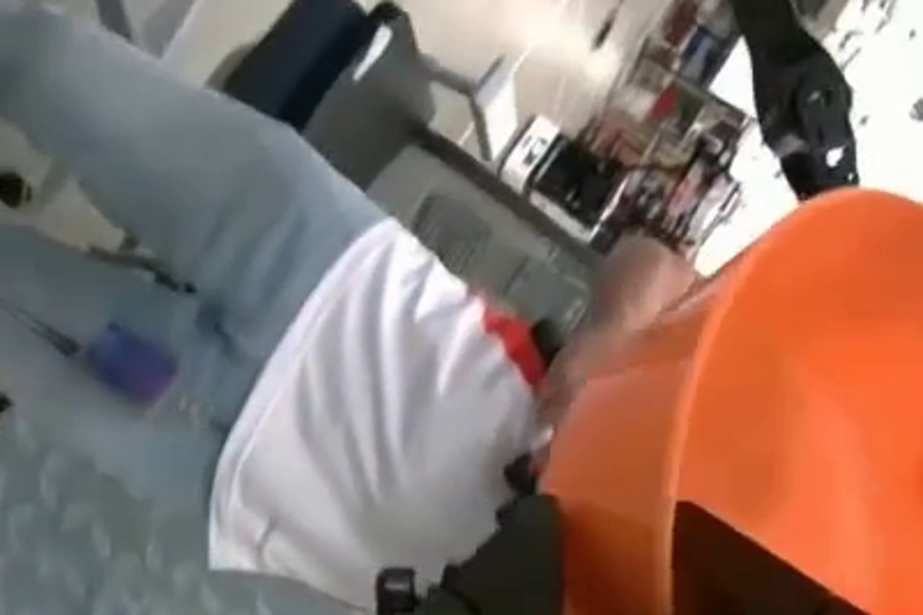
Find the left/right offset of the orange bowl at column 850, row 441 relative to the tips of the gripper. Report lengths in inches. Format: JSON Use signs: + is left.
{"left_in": -2.2}
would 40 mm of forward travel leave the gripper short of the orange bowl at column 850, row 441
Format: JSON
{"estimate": true}
